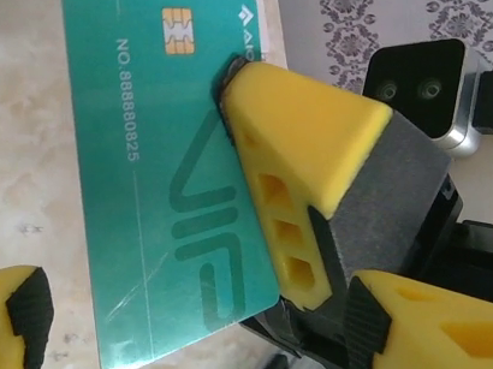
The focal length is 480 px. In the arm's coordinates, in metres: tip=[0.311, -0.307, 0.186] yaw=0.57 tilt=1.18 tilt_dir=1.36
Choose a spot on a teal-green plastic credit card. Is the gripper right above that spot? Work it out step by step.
Teal-green plastic credit card: at (165, 173)
Going straight down, the gripper lands at: (122, 285)
Gap right in the image ≈ 0.005 m
Gap up in the image ≈ 0.026 m
Image right, in the arm's axes = (cos(yaw), sin(yaw)) = (cos(0.57), sin(0.57)) = (0.842, 0.540)
Image up, in the arm's axes = (-sin(yaw), cos(yaw)) = (-0.540, 0.842)
Move = gap right × image right + gap up × image up = 0.005 × (0.842, 0.540) + 0.026 × (-0.540, 0.842) = (-0.010, 0.025) m
Target = tip + move = (0.311, -0.307) + (-0.010, 0.025) = (0.301, -0.282) m
Distance to move = √((-0.010)² + 0.025²) = 0.027 m
Lined up (within 0.02 m)? 0.027 ≥ 0.02, so no
